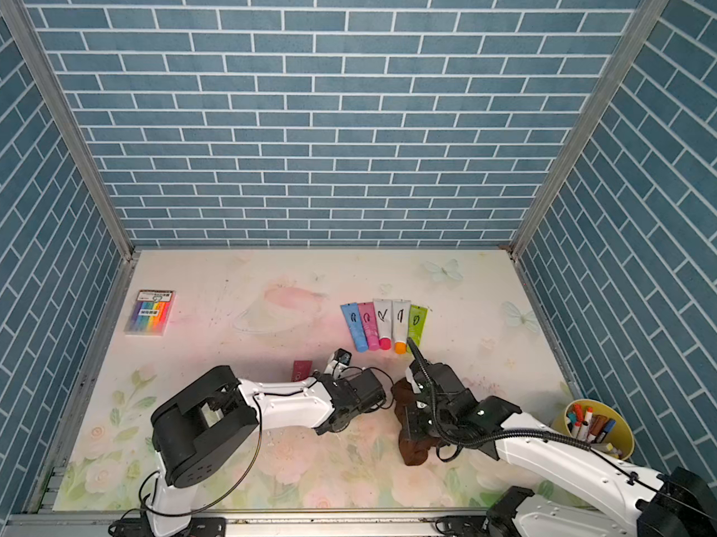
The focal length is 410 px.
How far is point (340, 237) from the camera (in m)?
1.247
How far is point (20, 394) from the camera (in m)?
0.804
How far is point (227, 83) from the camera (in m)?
0.889
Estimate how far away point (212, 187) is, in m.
1.101
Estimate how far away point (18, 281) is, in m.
0.800
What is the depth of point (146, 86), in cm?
89.8
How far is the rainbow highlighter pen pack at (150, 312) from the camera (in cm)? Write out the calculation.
Real span ≈ 12.5 cm
Edges: (144, 335), (155, 289)
Span in pixels = √((155 - 144)² + (335 - 289)²) = 47 px
Depth = focal length · real span / span in pixels = 410 · 12.5 / 47 = 109.0 cm
